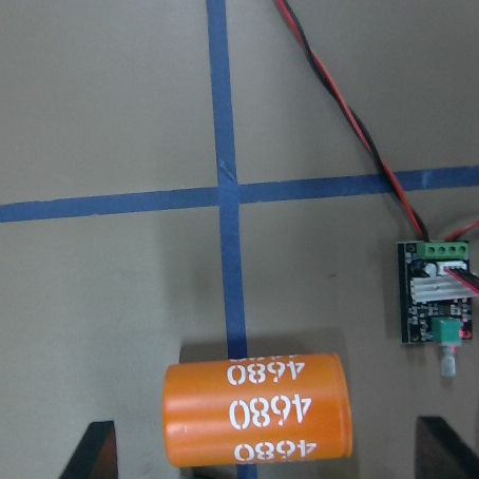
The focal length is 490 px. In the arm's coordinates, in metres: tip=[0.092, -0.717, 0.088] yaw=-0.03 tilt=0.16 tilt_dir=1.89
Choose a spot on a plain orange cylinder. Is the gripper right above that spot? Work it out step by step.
Plain orange cylinder: at (278, 408)
Spot straight below the gripper: (260, 393)
Gap right in the image ≈ 0.007 m
Gap up in the image ≈ -0.006 m
Image right, in the arm's axes = (cos(yaw), sin(yaw)) = (cos(-0.03), sin(-0.03)) = (1.000, -0.030)
Image up, in the arm's axes = (-sin(yaw), cos(yaw)) = (0.030, 1.000)
Move = gap right * image right + gap up * image up = 0.007 * (1.000, -0.030) + (-0.006) * (0.030, 1.000) = (0.007, -0.006) m
New position = tip + move = (0.092, -0.717) + (0.007, -0.006) = (0.099, -0.723) m
Length of the move = sqrt(0.007^2 + (-0.006)^2) = 0.009 m
Lined up (within 0.02 m)? 0.009 < 0.02, so yes
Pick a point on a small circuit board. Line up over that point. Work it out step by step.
Small circuit board: at (435, 300)
Spot straight below the gripper: (260, 393)
Gap right in the image ≈ 0.085 m
Gap up in the image ≈ 0.038 m
Image right, in the arm's axes = (cos(yaw), sin(yaw)) = (cos(-0.03), sin(-0.03)) = (1.000, -0.030)
Image up, in the arm's axes = (-sin(yaw), cos(yaw)) = (0.030, 1.000)
Move = gap right * image right + gap up * image up = 0.085 * (1.000, -0.030) + 0.038 * (0.030, 1.000) = (0.086, 0.035) m
New position = tip + move = (0.092, -0.717) + (0.086, 0.035) = (0.178, -0.682) m
Length of the move = sqrt(0.086^2 + 0.035^2) = 0.093 m
Lined up already (within 0.02 m)? 0.093 >= 0.02, so no
